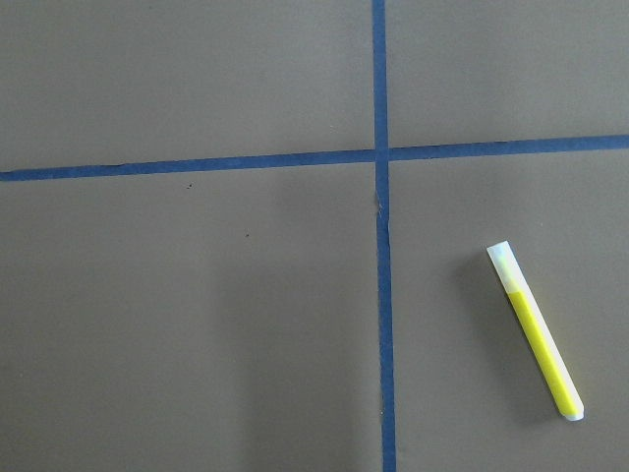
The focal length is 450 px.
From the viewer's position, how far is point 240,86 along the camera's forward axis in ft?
1.232

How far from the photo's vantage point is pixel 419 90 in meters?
0.353

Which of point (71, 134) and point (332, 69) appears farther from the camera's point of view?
point (71, 134)

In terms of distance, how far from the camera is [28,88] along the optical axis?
0.407 m

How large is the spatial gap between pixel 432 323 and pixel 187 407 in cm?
20.8

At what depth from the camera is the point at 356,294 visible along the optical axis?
0.353 meters

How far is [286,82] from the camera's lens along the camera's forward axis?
370 millimetres

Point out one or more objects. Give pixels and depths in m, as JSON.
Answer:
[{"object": "yellow pen", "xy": [536, 332], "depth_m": 0.321}]

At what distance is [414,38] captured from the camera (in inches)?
14.00

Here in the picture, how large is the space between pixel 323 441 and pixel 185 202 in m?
0.221

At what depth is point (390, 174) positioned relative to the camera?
13.92 inches

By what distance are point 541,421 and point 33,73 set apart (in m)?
0.508

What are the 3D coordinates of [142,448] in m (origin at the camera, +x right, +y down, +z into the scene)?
(-0.143, 0.176, 0.373)

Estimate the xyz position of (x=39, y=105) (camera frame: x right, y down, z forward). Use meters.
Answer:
(-0.246, -0.115, 0.404)

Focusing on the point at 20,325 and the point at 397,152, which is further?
the point at 20,325

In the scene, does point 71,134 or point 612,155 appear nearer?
point 612,155

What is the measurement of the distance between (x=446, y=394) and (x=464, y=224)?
12.8 cm

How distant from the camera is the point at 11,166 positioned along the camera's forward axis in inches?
15.95
